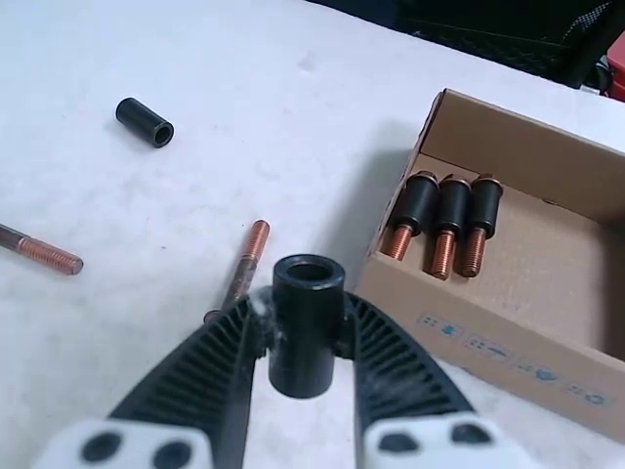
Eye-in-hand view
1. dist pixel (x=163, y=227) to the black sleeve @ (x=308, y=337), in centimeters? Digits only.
14.3
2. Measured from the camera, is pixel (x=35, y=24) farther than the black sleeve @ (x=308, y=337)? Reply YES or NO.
YES
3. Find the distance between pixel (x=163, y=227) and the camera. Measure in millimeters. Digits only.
235
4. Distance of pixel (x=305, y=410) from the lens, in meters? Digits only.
0.189
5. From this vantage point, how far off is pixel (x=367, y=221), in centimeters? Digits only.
25.2
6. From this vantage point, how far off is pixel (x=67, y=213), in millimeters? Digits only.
233
